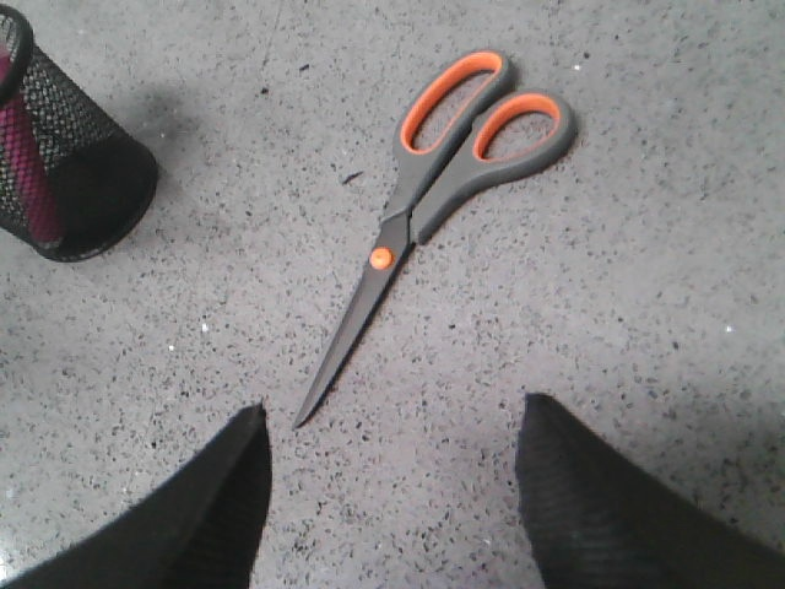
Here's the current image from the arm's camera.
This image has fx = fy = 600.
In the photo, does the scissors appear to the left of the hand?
no
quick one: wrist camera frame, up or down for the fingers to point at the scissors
Needs to go up.
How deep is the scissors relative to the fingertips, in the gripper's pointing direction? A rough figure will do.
Something like 17 cm.
